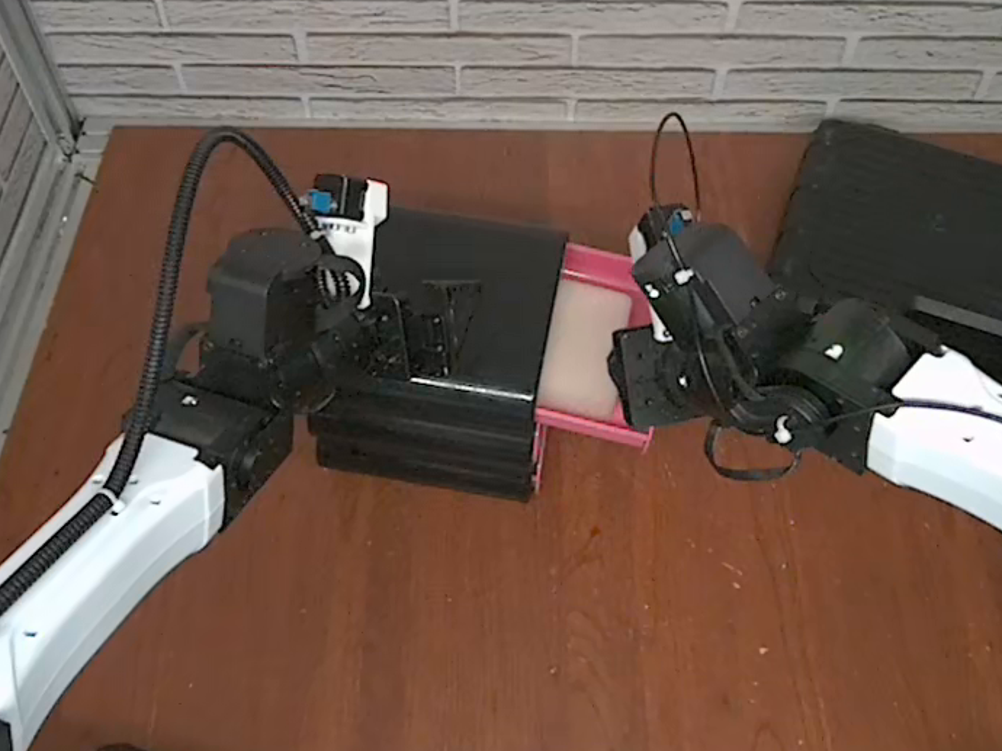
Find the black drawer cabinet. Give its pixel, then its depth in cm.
(462, 419), 81.2 cm
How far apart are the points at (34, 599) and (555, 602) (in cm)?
50.4
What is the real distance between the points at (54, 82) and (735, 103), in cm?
78.8
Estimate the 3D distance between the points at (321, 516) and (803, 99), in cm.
73.0
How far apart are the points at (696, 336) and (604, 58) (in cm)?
65.6
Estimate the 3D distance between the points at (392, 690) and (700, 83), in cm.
74.2
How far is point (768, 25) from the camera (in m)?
1.168
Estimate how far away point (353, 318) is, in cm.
71.9
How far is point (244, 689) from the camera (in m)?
0.838
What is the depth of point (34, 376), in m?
1.027
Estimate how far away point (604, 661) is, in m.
0.859
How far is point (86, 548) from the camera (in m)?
0.507
